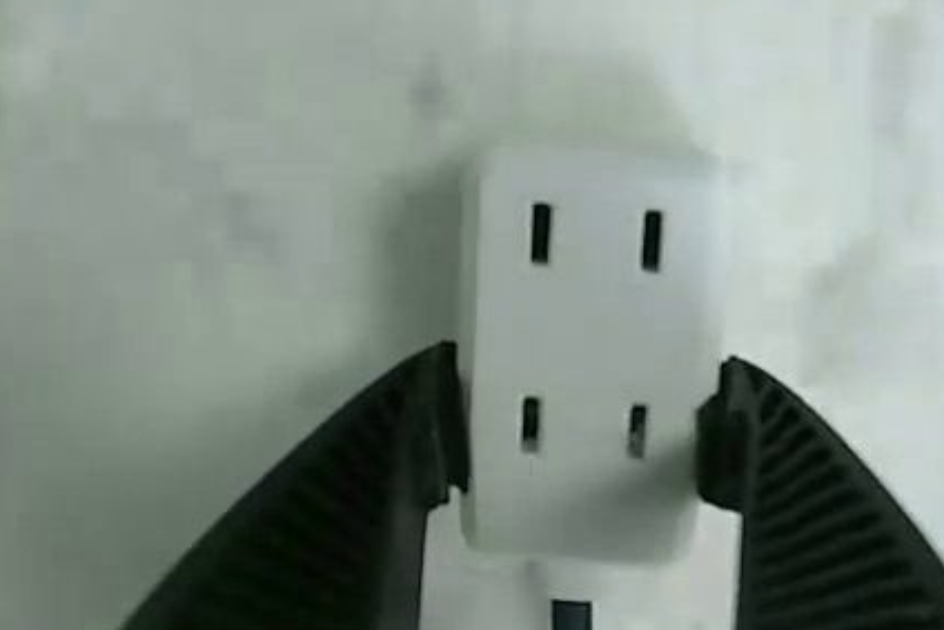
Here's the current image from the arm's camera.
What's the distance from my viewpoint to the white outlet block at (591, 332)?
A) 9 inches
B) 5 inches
B) 5 inches
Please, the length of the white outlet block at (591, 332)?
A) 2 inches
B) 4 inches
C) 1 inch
A) 2 inches
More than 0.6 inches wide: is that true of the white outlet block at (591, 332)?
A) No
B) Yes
B) Yes
